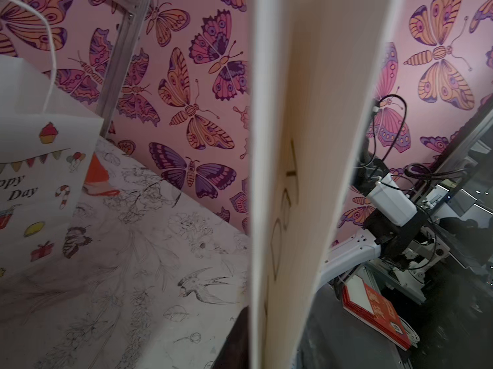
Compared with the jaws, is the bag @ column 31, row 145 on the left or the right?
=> left
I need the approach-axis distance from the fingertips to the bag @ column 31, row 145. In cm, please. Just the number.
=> 19.8
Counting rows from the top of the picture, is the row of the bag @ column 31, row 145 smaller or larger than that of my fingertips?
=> smaller
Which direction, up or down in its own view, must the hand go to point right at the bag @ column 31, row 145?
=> up
